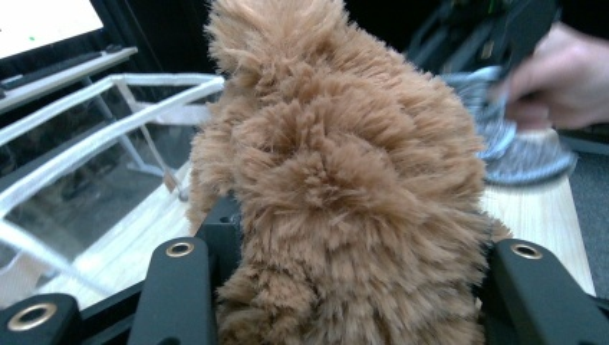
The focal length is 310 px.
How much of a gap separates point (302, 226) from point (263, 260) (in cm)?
1.2

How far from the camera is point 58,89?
55.39 inches

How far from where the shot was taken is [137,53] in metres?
1.70

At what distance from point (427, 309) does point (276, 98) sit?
6.3 centimetres

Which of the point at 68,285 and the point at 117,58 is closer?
the point at 68,285

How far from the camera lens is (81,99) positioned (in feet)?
1.21

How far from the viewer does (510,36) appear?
0.17 meters

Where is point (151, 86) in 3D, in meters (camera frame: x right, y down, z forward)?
(-0.187, -0.104, 0.379)

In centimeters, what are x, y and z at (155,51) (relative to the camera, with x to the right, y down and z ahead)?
(-81.7, -66.8, 170.2)

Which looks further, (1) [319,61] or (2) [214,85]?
(2) [214,85]

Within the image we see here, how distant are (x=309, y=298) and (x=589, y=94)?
0.778 ft

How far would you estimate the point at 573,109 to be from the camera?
21.4 cm

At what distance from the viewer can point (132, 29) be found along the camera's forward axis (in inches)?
64.51

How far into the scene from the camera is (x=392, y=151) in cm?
7.6

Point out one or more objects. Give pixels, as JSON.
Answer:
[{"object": "clear bag", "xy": [86, 144]}]

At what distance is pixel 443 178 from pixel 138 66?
200.7 cm

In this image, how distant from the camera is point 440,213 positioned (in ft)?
0.23

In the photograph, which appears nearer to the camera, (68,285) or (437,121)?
(437,121)
